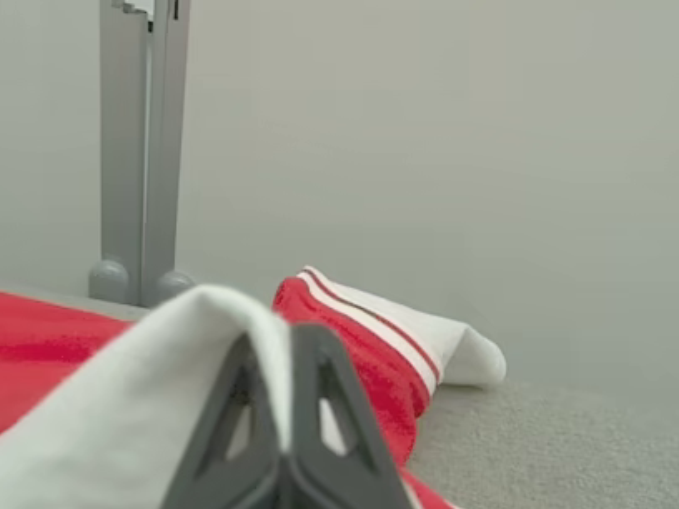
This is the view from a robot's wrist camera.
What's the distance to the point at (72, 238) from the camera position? 75.8 cm
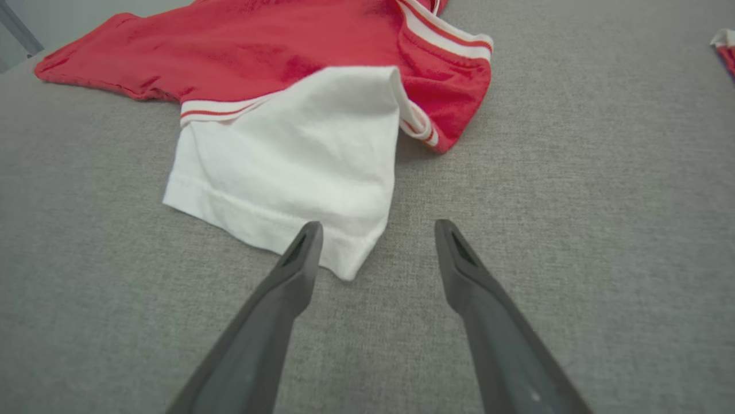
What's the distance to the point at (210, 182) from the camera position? 14.2 cm
